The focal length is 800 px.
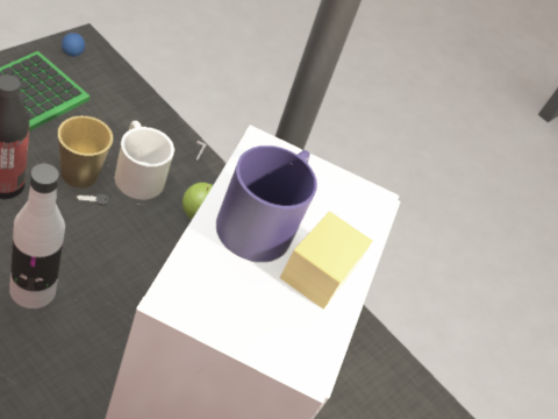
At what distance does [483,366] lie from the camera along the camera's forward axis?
7.630 ft

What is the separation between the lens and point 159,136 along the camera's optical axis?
118.6 cm

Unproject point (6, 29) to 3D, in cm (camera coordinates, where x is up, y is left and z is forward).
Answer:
(61.1, 92.5, 265.1)

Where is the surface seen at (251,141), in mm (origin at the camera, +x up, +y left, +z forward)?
(74, 30, 863)

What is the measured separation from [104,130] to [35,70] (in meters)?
0.217

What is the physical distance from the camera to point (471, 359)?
2.330m

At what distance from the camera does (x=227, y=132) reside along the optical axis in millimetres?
2640

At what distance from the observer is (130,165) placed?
3.739 feet

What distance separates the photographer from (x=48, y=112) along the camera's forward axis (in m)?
1.227

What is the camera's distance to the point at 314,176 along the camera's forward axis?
73.7 cm

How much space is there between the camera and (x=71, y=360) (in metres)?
0.988

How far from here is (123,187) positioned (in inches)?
46.38

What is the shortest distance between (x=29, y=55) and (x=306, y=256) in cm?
78.3

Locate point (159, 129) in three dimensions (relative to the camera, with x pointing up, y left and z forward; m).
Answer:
(0.130, 0.195, 1.293)
